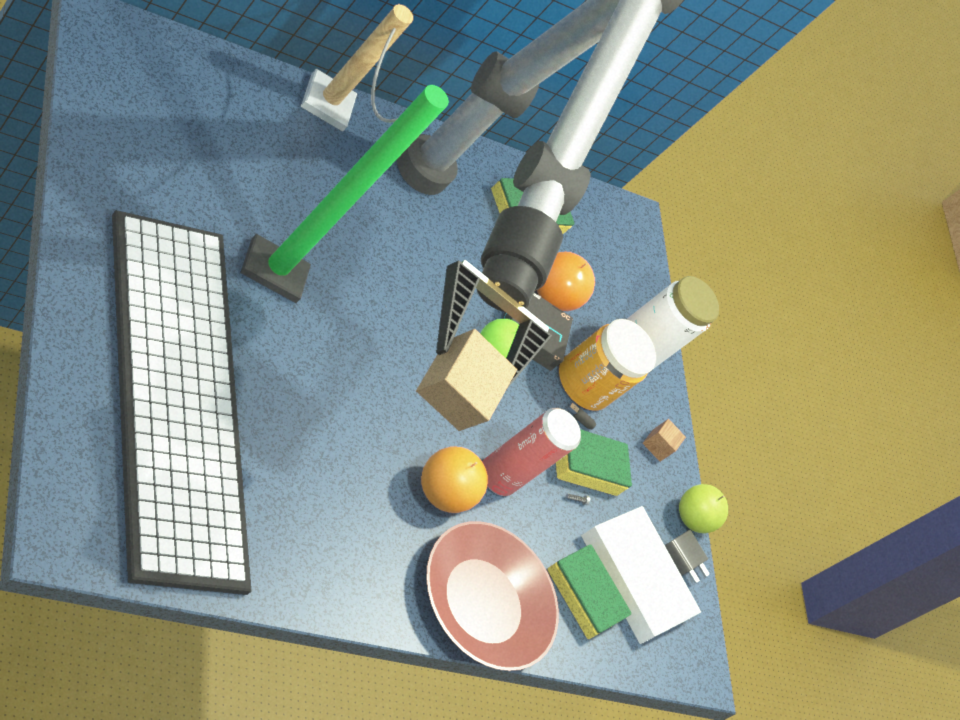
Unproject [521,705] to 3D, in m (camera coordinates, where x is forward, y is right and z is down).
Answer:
(2.995, 0.073, 0.610)

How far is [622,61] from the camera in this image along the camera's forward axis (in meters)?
1.779

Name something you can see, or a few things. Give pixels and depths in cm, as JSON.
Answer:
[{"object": "can", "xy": [531, 451], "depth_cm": 191.8}]

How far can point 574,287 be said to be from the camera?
215.0 cm

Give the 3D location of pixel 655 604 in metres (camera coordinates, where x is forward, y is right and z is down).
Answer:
(2.010, 0.208, 0.290)

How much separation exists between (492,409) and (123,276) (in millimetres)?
444

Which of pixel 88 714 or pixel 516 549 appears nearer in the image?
pixel 516 549

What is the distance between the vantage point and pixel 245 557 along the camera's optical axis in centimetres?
173.2

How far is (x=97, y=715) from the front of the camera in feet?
8.305

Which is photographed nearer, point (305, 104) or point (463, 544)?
point (463, 544)

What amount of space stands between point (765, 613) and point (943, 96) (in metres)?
2.115

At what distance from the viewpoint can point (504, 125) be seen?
240.9 cm

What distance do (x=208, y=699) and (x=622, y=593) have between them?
910mm

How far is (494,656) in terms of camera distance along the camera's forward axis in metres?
1.854

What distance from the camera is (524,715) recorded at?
9.802ft

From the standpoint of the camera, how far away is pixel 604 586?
198.1cm

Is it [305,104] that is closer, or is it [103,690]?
[305,104]

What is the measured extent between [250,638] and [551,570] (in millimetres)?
921
